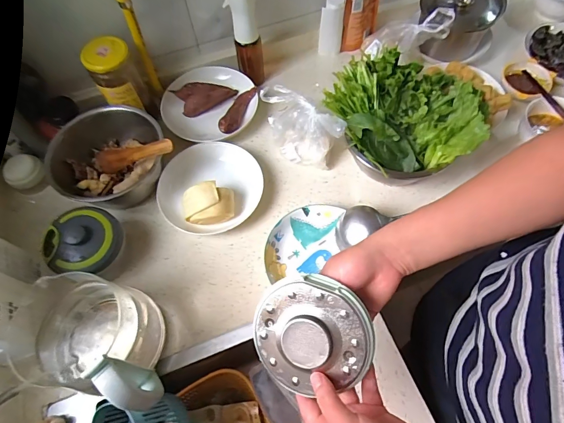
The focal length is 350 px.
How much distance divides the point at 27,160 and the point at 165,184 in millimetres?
292

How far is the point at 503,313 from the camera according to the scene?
320 millimetres

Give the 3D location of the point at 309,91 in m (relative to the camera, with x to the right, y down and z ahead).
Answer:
(0.069, -0.297, 0.873)

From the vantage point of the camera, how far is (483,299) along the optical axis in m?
0.38

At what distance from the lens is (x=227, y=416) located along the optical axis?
26.59 inches

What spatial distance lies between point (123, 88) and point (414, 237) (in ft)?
1.99

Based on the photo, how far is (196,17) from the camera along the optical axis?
0.75 m

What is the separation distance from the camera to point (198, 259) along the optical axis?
65.8 centimetres

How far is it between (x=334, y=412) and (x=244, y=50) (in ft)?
2.34

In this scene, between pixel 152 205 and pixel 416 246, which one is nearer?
pixel 416 246

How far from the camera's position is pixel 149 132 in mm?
753

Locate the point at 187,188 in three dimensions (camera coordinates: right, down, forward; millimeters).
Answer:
(-185, -45, 691)

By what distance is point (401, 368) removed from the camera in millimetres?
572

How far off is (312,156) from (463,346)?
42.1 cm

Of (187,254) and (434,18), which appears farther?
(434,18)

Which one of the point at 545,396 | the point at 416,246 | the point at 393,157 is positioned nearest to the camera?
the point at 545,396

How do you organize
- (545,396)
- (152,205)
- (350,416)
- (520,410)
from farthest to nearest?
(152,205)
(350,416)
(520,410)
(545,396)

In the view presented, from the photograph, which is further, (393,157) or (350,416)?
(393,157)

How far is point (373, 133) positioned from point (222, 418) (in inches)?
23.49

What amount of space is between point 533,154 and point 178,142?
2.031 feet

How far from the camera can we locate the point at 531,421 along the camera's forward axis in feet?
0.86

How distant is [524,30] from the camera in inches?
36.27

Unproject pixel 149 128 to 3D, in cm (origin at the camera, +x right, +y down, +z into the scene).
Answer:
(-27.9, -17.4, 74.4)
